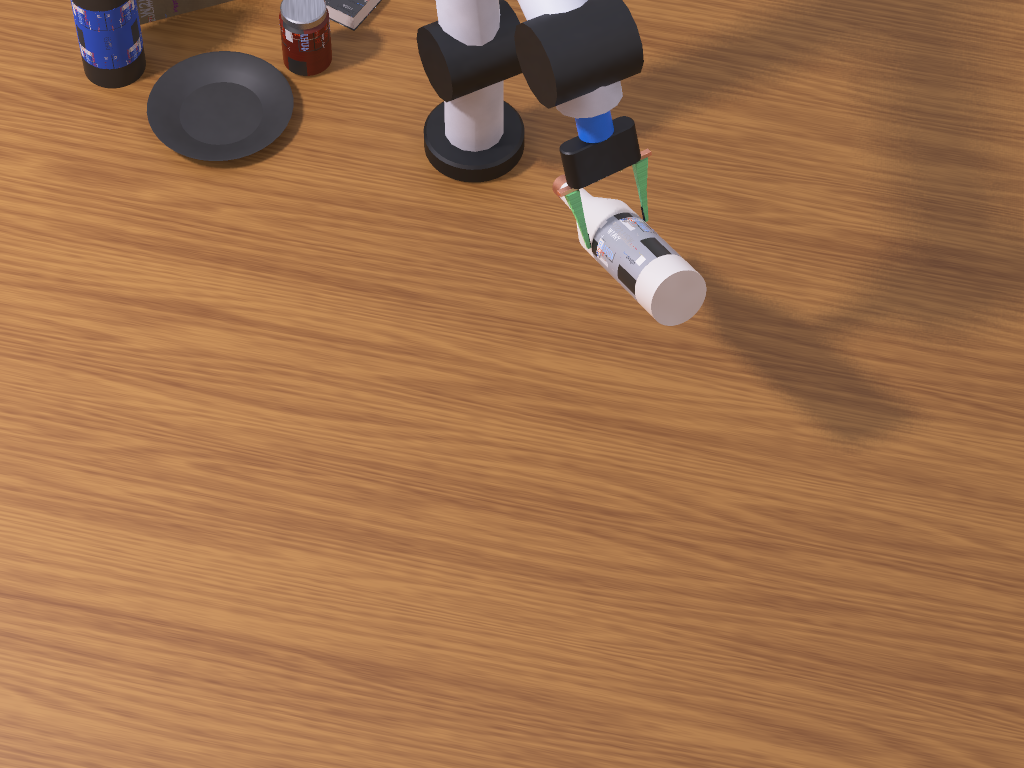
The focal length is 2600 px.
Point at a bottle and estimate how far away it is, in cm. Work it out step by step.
Location: (639, 259)
Endpoints: (612, 276), (655, 233)
Apparent span = sqrt((655 - 612)**2 + (276 - 233)**2) = 61 px
Actual span ~ 7.4 cm
Depth = focal length * actual span / apparent span = 2600 * 7.4 / 61 = 315.4 cm
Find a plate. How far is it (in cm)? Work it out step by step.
Location: (220, 106)
Endpoints: (147, 106), (292, 106)
Apparent span = 292 - 147 = 145 px
Actual span ~ 20.2 cm
Depth = focal length * actual span / apparent span = 2600 * 20.2 / 145 = 362.2 cm
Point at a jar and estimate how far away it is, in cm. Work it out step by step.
Location: (305, 36)
Endpoints: (281, 39), (330, 35)
Apparent span = sqrt((330 - 281)**2 + (39 - 35)**2) = 49 px
Actual span ~ 6.8 cm
Depth = focal length * actual span / apparent span = 2600 * 6.8 / 49 = 360.8 cm
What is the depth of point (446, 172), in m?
3.559
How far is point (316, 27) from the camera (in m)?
3.603
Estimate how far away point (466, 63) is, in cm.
339.0
